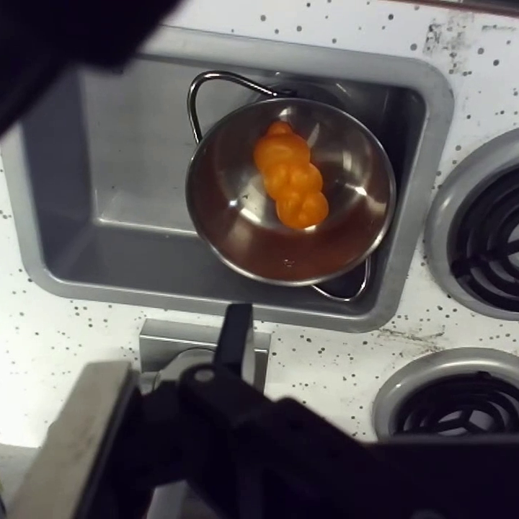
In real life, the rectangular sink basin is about 0.255m long.
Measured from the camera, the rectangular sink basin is 0.383m away.
